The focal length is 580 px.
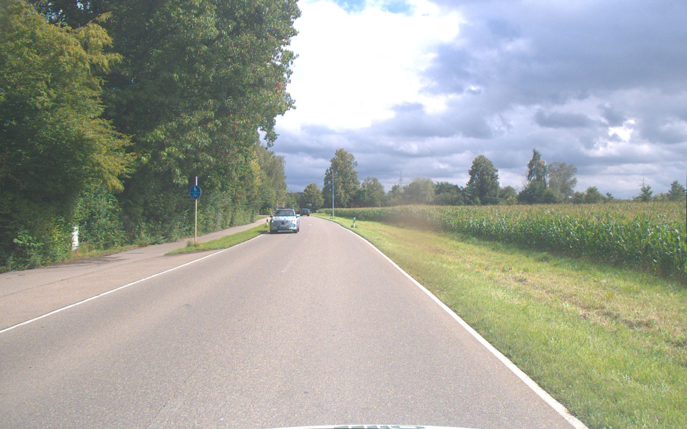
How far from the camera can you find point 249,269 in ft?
49.9

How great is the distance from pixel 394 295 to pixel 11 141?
13939 millimetres

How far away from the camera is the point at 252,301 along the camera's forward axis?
31.9 ft

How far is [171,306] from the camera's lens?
912 centimetres

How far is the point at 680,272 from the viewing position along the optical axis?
15138 mm

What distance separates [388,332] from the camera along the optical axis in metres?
7.31

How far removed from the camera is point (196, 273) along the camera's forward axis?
48.2ft

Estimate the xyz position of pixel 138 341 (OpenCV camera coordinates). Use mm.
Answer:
(-2478, 1459, 6788)

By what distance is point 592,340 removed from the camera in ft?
22.6

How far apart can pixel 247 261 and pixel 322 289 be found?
7.15 meters

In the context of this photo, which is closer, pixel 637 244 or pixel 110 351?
pixel 110 351

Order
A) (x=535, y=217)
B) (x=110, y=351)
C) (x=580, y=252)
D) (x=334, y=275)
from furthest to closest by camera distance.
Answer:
(x=535, y=217) → (x=580, y=252) → (x=334, y=275) → (x=110, y=351)

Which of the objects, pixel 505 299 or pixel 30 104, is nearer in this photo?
pixel 505 299

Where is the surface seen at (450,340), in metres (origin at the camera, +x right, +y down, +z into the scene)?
(1.22, 1.49, 6.96)

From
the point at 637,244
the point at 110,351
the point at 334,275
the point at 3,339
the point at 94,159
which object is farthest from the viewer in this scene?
the point at 94,159

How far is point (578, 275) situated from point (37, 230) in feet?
55.6

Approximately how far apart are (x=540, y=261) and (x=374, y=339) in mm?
14591

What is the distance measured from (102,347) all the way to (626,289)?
1057 centimetres

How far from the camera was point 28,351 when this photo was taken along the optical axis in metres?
6.55

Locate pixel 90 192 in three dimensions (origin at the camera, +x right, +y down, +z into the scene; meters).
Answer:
(-10.91, -0.76, 24.39)

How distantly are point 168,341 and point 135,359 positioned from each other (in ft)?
3.02

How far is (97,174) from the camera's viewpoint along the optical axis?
854 inches

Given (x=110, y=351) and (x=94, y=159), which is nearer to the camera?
(x=110, y=351)
